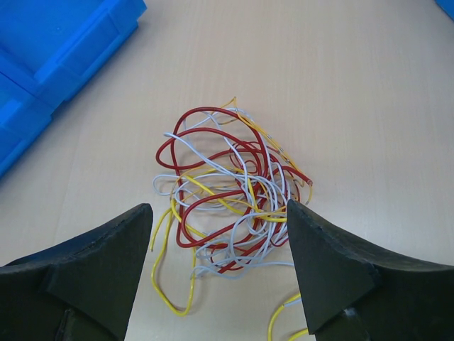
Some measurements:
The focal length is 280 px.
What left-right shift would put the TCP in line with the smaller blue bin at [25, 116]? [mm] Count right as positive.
-195
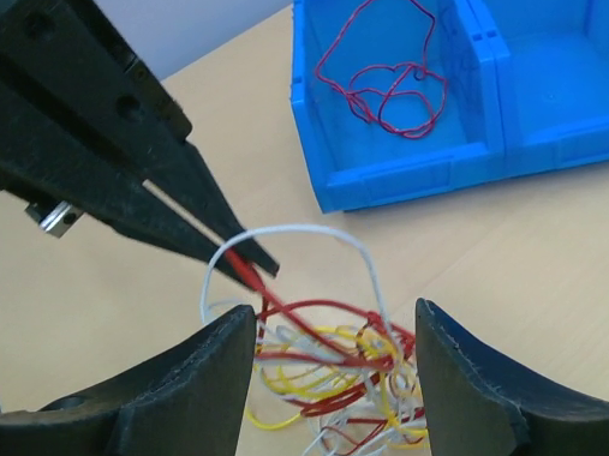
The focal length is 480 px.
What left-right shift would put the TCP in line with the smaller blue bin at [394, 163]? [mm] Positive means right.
41
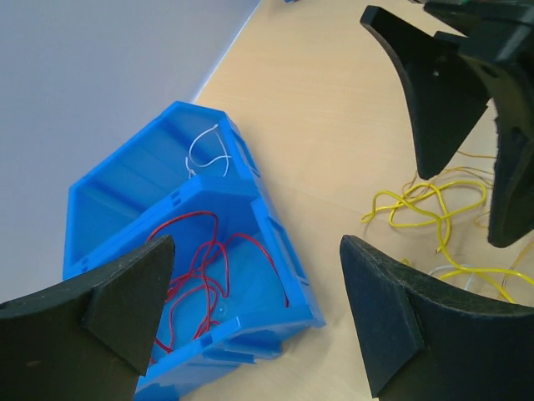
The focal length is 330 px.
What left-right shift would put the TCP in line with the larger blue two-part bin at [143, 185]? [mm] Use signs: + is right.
-177
